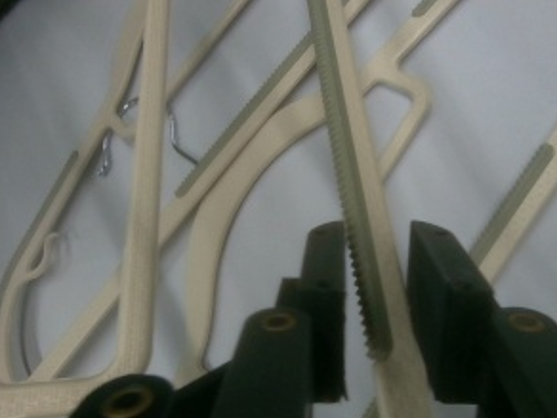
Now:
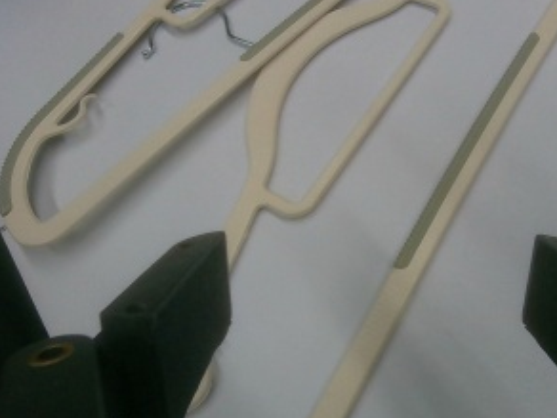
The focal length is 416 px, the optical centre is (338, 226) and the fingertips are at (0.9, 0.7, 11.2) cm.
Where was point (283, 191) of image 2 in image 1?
[218, 366]
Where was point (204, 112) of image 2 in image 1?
[148, 256]
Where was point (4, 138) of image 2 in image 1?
[1, 271]
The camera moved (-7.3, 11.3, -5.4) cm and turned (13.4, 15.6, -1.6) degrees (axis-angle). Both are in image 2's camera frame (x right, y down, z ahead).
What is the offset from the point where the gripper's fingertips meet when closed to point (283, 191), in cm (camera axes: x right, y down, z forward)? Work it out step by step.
Match in image 1: (218, 366)
Lens distortion: small
Corrected for the turn = (218, 366) rotated by (-13.4, -15.6, 1.6) degrees = (48, 511)
Parallax in y = 511 - 191 = 320 px
Pixels from centre = 511 - 226 = 285 px
Depth = (focal length · move down - pixels from centre · move ahead) / parallax = (416 · 11.3 - 285 · (-5.4)) / 320 = (4700.8 - (-1539)) / 320 = 6239.8 / 320 = 19.5 cm
Right of the camera = (x - centre x) · depth / focal length = (283 - 338) · 19.5 / 416 = -2.6 cm
Down from the camera = (y - centre y) · depth / focal length = (191 - 226) · 19.5 / 416 = -1.6 cm
Offset = (right, down, depth) - fingertips = (-2.6, -1.6, 19.5) - (0.9, 0.7, 11.2) = (-3.5, -2.3, 8.3) cm
Would closing now pinch that exact spot? no
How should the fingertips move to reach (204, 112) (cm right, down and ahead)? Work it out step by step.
Match in image 1: (148, 256)
Lens distortion: small
Corrected for the turn = (148, 256) rotated by (-13.4, -15.6, 1.6) degrees = (-31, 366)
Parallax in y = 366 - 112 = 254 px
Pixels from centre = 366 - 226 = 140 px
Depth = (focal length · move down - pixels from centre · move ahead) / parallax = (416 · 11.3 - 140 · (-5.4)) / 254 = (4700.8 - (-756)) / 254 = 5456.8 / 254 = 21.5 cm
Right of the camera = (x - centre x) · depth / focal length = (204 - 338) · 21.5 / 416 = -6.9 cm
Down from the camera = (y - centre y) · depth / focal length = (112 - 226) · 21.5 / 416 = -5.9 cm
Offset = (right, down, depth) - fingertips = (-6.9, -5.9, 21.5) - (0.9, 0.7, 11.2) = (-7.8, -6.6, 10.3) cm
Would closing now pinch that exact spot? no
